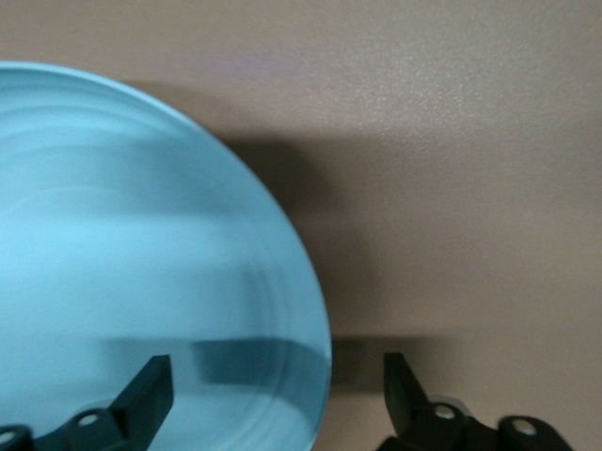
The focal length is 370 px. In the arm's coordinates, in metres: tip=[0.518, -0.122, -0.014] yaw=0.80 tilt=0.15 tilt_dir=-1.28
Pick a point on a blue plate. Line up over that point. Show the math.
Blue plate: at (147, 246)
Where the gripper would land: (279, 359)
Offset right in the picture: about -0.053 m
Offset up in the picture: about 0.055 m
Picture right, in the arm's axes = (cos(yaw), sin(yaw)) = (cos(0.80), sin(0.80)) = (0.697, 0.717)
Picture up, in the arm's axes = (-sin(yaw), cos(yaw)) = (-0.717, 0.697)
Move = offset right * picture right + offset up * picture up = -0.053 * (0.697, 0.717) + 0.055 * (-0.717, 0.697) = (-0.076, 0.000) m
Target = tip + move = (0.518, -0.122) + (-0.076, 0.000) = (0.442, -0.122) m
Distance to move = sqrt((-0.076)^2 + 0.000^2) = 0.076 m
Lined up already (within 0.02 m)? 0.076 >= 0.02, so no
